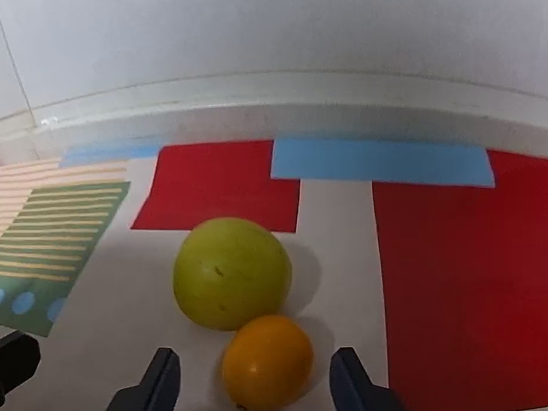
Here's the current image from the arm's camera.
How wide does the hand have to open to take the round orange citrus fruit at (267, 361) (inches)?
1.4 in.
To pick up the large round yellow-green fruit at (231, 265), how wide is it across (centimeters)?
4.8 cm.
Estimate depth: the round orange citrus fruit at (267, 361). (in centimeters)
12.4 cm.
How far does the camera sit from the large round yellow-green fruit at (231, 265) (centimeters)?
13.7 cm.
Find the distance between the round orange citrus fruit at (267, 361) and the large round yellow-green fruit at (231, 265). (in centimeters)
3.8 cm.
